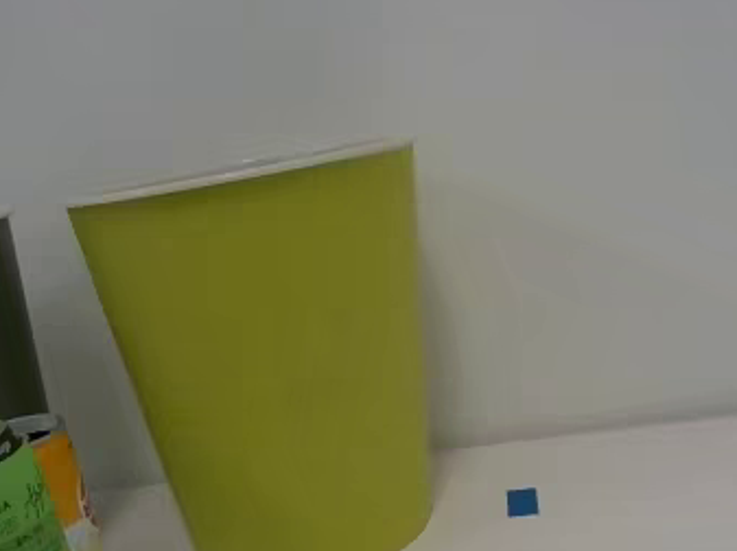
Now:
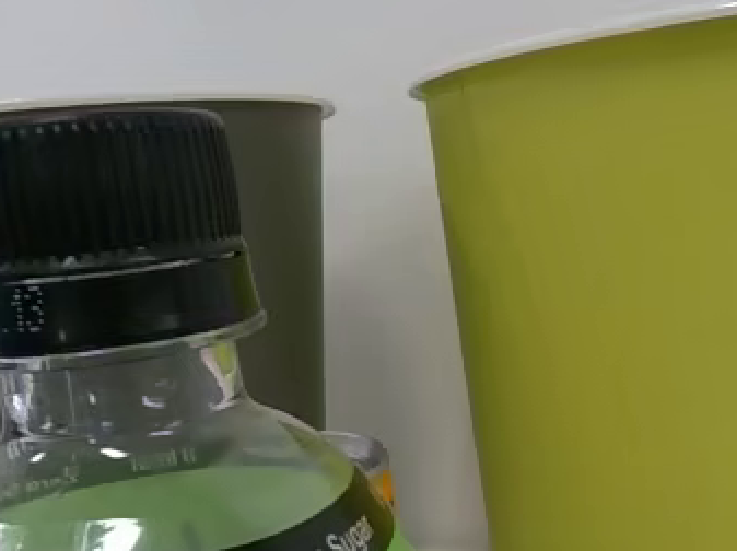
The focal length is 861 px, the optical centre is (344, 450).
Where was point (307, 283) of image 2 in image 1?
[14, 326]
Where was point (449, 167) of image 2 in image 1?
[82, 253]
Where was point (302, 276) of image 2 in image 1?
[10, 323]
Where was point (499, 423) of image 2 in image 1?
[142, 394]
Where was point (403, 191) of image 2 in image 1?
hidden
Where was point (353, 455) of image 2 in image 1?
[46, 426]
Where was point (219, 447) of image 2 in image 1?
out of view
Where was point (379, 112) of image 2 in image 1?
[56, 188]
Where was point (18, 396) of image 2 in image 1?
out of view
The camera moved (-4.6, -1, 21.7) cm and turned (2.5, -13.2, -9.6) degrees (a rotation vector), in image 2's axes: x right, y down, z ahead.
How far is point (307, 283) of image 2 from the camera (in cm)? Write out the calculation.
Match in image 1: (14, 326)
Lens distortion: small
With the camera's turn undone = (14, 326) rotated by (-2.5, 13.2, 9.6) degrees = (247, 336)
Parallax in x = 247 - 307 = -60 px
Pixels from centre = 247 - 344 = -97 px
Depth = (focal length * move right - pixels from centre * move ahead) / parallax = (861 * (-4.6) - (-97) * 21.7) / (-60) = (-3960.6 - (-2104.9)) / (-60) = -1855.7 / (-60) = 30.9 cm
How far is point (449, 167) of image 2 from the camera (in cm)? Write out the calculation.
Match in image 1: (82, 253)
Lens distortion: small
With the camera's turn undone = (82, 253) rotated by (-2.5, 13.2, 9.6) degrees = (320, 276)
Parallax in x = 320 - 449 = -129 px
Pixels from centre = 320 - 344 = -24 px
Depth = (focal length * move right - pixels from centre * move ahead) / parallax = (861 * (-4.6) - (-24) * 21.7) / (-129) = (-3960.6 - (-520.8)) / (-129) = -3439.8 / (-129) = 26.7 cm
